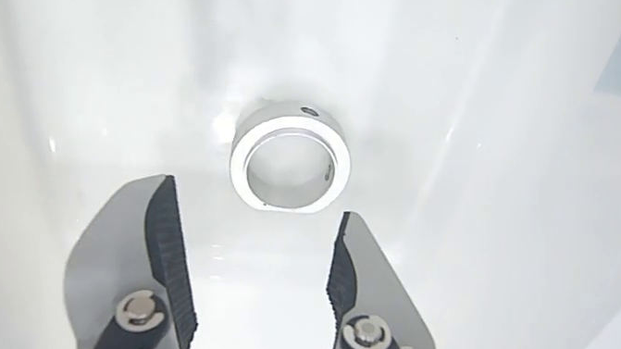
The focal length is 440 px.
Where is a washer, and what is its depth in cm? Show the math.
Location: (291, 159)
Edge pixels: (230, 156), (349, 156)
Apparent size = 349 - 230 = 119 px
Actual size ≈ 4.7 cm
Distance from the camera = focal length · actual size / apparent size = 440 · 4.7 / 119 = 17.4 cm
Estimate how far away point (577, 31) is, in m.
0.157
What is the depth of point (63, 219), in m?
0.215
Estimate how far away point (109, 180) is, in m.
0.198
